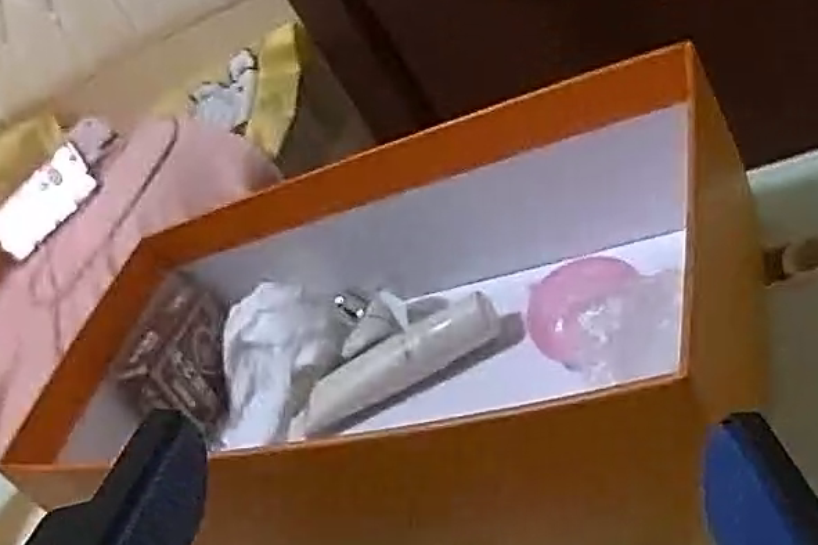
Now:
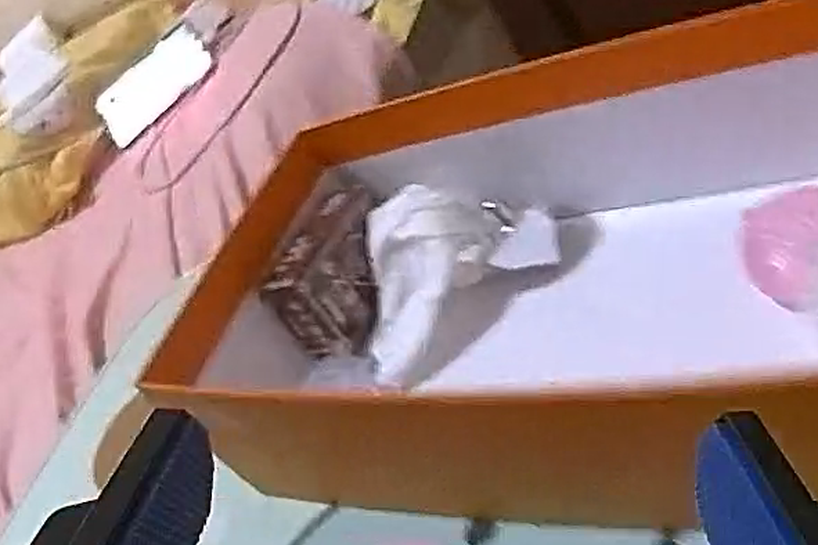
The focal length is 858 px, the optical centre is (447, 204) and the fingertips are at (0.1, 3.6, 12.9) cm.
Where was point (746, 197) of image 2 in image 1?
[538, 272]
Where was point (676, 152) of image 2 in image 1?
[475, 235]
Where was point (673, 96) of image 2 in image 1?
[468, 183]
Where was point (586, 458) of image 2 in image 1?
[396, 516]
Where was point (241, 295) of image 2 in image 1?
[95, 384]
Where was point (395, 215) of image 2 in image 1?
[234, 309]
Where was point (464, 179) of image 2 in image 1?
[296, 275]
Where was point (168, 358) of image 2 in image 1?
[27, 441]
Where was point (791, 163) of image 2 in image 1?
[574, 238]
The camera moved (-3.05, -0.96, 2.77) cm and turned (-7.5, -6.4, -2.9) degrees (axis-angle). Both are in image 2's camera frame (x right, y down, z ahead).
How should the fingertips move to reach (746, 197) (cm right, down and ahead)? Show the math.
Match in image 1: (538, 272)
Lens distortion: too large to triangulate
Depth ≈ 26.4 cm
Right of the camera ≈ 9.6 cm
Down from the camera ≈ -0.2 cm
Offset = (right, down, depth) − fingertips = (9.6, -0.2, 26.4) − (0.1, 3.6, 12.9) = (9.5, -3.8, 13.5) cm
Would closing now pinch that exact spot? no
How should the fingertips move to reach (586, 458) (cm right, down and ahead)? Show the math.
Match in image 1: (396, 516)
Lens distortion: too large to triangulate
Depth ≈ 18.0 cm
Right of the camera ≈ 3.0 cm
Down from the camera ≈ 5.6 cm
Offset = (right, down, depth) − fingertips = (3.0, 5.6, 18.0) − (0.1, 3.6, 12.9) = (2.9, 2.0, 5.1) cm
Would closing now pinch that exact spot? no
